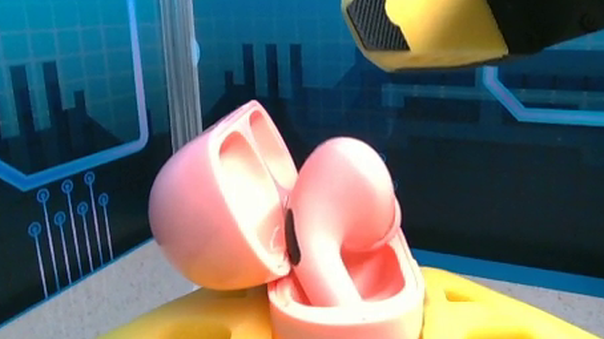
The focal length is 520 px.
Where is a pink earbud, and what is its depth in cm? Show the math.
Position in the image: (343, 206)
Opposite edges: (289, 198), (380, 245)
Apparent span = sqrt((380 - 289)^2 + (245 - 198)^2) = 102 px
True span ≈ 1.4 cm
Depth = focal length * true span / apparent span = 520 * 1.4 / 102 = 7.1 cm
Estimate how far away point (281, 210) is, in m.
0.077
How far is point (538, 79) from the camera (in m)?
0.668
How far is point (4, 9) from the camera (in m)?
0.611
